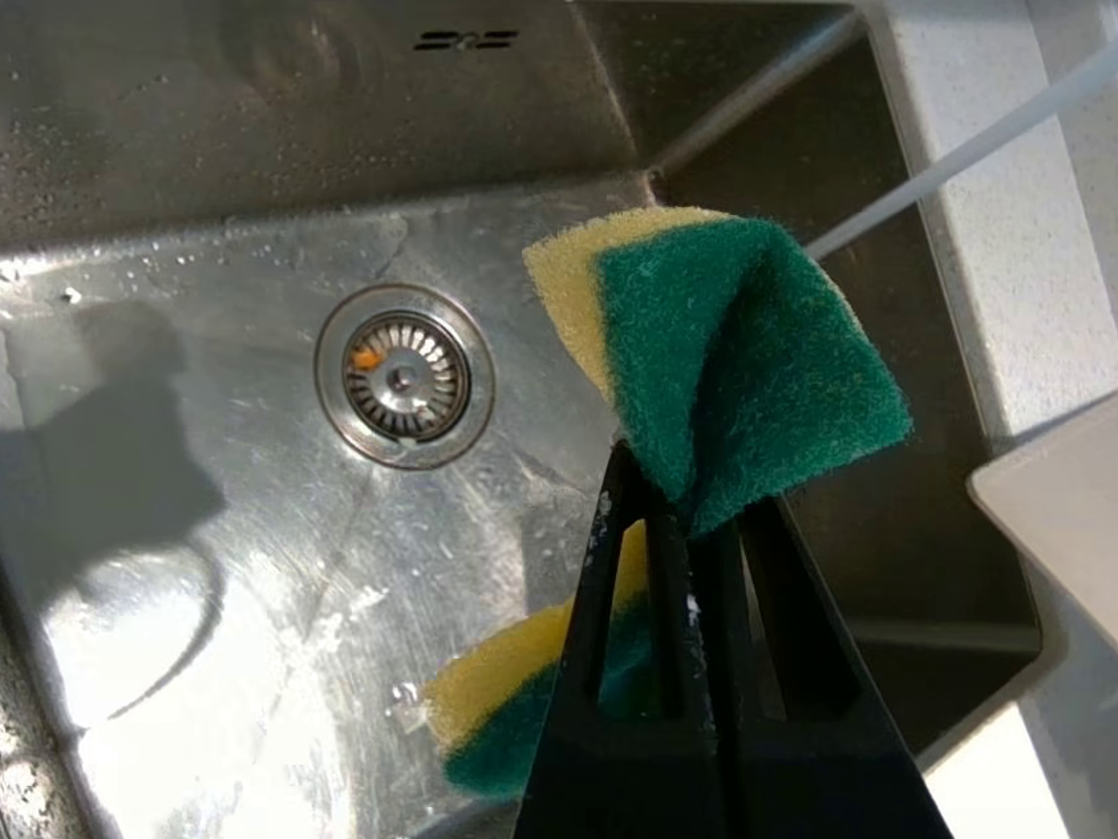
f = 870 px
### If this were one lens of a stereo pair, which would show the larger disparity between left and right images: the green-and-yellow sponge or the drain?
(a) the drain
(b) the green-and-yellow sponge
b

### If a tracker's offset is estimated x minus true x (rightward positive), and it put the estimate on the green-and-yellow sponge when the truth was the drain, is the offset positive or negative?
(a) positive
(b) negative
a

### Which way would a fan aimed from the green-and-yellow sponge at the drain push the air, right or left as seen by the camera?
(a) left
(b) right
a

